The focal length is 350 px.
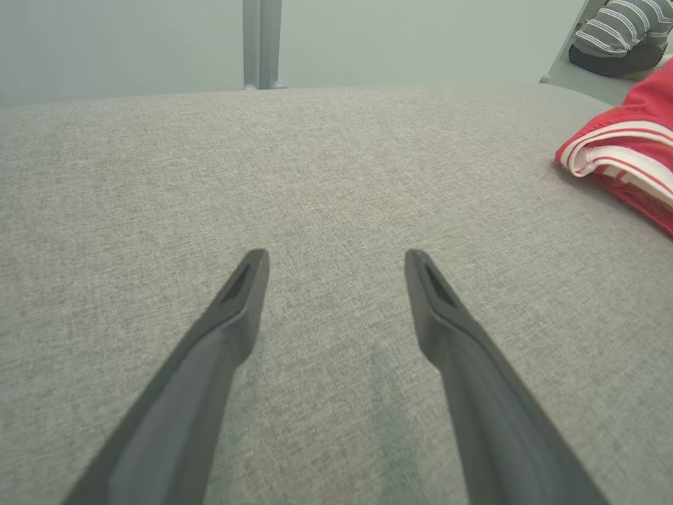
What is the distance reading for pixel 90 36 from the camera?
0.441m

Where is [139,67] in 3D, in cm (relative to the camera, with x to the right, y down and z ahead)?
(-30.0, -28.3, 50.4)

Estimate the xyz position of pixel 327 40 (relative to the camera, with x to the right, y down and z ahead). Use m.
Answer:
(-0.015, -0.405, 0.643)

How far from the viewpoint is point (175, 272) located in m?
0.133

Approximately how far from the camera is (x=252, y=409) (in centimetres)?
10.5

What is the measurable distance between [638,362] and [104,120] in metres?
0.305

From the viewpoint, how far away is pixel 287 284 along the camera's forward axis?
0.138m

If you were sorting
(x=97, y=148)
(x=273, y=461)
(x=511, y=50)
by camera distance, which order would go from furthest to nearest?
(x=511, y=50) → (x=97, y=148) → (x=273, y=461)

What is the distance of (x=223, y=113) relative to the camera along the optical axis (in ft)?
0.746

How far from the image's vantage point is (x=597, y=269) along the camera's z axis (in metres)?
0.186

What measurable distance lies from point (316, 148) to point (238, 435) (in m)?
0.167

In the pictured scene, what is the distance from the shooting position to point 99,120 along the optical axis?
0.200 metres

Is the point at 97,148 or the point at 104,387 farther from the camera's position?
the point at 97,148

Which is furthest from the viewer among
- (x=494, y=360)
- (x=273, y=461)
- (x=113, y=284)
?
(x=113, y=284)

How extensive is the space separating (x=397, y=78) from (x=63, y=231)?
0.790 meters

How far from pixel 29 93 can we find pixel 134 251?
1.696ft

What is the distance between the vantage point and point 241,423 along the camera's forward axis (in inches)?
4.02

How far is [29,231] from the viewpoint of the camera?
13.4 cm

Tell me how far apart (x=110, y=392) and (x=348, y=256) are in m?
0.100

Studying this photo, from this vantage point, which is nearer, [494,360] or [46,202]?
[494,360]

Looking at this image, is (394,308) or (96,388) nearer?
(96,388)

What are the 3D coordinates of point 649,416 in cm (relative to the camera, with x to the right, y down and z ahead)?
(12.2, 6.4, 13.2)
